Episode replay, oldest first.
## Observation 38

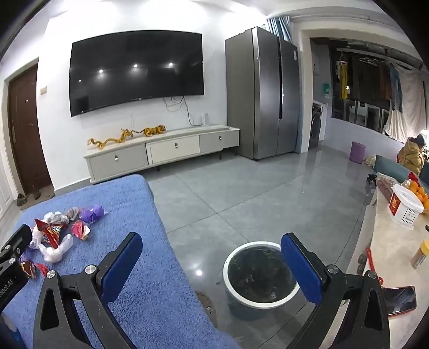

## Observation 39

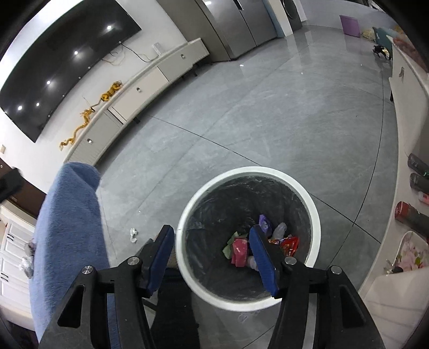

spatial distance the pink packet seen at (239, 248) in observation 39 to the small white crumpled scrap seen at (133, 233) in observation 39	0.59 metres
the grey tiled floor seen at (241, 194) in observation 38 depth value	1.35 metres
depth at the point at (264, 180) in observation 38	1.57 metres
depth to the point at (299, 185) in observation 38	1.47 metres
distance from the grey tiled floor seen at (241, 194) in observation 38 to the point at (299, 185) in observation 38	0.64 metres
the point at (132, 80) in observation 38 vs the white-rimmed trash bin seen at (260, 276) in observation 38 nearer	the white-rimmed trash bin seen at (260, 276) in observation 38
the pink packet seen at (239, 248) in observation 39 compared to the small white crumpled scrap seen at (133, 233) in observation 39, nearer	the pink packet
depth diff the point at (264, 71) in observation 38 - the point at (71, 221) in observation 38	1.17 metres
